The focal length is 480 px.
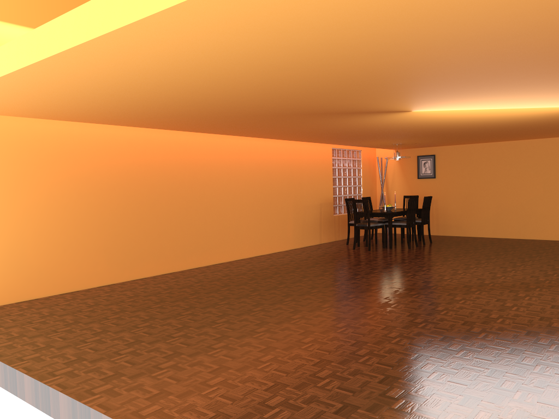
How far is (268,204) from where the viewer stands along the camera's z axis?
7.49 m

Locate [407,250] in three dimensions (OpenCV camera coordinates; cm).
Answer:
(196, 63, 740)

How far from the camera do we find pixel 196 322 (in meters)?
3.76

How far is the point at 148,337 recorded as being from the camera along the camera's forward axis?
3.41 metres

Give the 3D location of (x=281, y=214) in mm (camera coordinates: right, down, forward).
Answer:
(39, 83, 7741)

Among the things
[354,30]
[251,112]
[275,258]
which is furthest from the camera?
[275,258]

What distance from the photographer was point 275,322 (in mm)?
3712

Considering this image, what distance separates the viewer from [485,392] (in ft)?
7.78

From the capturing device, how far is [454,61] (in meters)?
2.73

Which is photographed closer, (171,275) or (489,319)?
(489,319)

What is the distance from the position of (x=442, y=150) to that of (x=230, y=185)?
15.0 feet

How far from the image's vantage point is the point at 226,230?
22.3ft

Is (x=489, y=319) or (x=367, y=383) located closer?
(x=367, y=383)

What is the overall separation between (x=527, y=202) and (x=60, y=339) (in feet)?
25.2

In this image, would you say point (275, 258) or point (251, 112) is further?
point (275, 258)

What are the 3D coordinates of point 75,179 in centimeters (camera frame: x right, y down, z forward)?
(-214, -32, 509)

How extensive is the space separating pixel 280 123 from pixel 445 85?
215 centimetres

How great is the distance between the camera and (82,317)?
13.2ft

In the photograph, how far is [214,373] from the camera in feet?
8.89

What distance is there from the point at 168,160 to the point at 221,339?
323cm

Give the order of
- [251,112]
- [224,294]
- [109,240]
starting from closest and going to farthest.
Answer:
[251,112], [224,294], [109,240]

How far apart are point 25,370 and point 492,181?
804 centimetres

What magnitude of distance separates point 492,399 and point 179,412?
147 centimetres
